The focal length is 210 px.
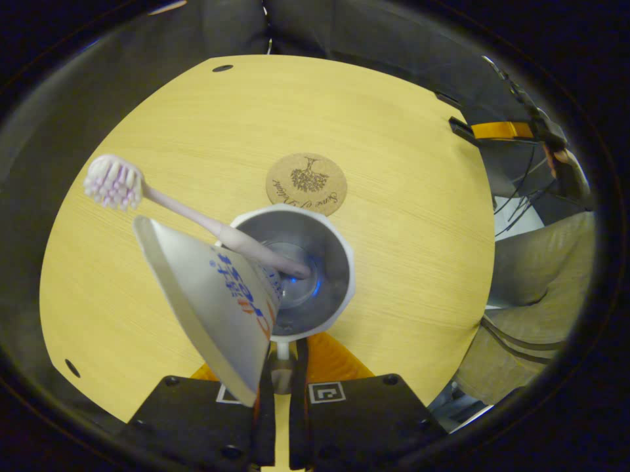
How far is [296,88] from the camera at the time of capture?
0.908 feet

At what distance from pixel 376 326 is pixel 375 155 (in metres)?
0.233

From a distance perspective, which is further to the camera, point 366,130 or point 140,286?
point 366,130

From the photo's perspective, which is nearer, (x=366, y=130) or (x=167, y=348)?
(x=167, y=348)

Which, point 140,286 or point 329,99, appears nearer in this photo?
point 140,286

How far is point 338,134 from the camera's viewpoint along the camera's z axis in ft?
0.818

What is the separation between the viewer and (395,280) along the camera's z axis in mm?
213

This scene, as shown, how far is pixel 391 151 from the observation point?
25.3cm

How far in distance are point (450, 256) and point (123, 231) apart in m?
0.438

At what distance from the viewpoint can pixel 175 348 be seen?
171 millimetres

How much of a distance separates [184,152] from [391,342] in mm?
384

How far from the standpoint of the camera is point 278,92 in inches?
10.65

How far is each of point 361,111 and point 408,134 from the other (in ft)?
0.277

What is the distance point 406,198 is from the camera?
9.27 inches

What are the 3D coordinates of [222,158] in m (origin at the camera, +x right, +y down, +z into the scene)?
(-0.114, -0.114, 0.228)

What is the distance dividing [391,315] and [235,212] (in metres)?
0.216

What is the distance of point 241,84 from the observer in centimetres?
27.5

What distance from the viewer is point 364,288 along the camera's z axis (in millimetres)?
210

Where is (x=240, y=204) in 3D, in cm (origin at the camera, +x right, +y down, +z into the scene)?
(-8.1, -3.9, 21.6)

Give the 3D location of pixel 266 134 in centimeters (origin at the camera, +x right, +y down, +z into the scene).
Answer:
(-6.0, -15.4, 24.1)

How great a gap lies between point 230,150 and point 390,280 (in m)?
0.263
